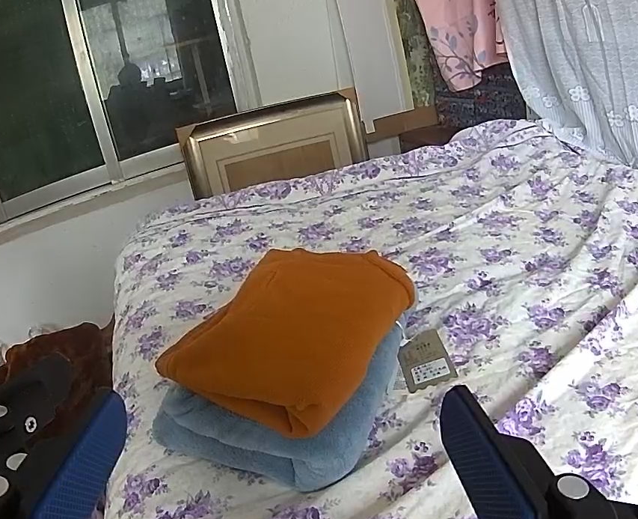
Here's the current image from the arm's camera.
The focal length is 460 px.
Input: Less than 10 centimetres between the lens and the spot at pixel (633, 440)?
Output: No.
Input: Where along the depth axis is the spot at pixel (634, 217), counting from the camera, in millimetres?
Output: About 595 millimetres.
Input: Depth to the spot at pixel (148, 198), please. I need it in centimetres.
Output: About 159.5 centimetres.
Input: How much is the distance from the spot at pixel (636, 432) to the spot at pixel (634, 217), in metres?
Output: About 0.436 metres.
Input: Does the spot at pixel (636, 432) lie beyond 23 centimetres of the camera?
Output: Yes.
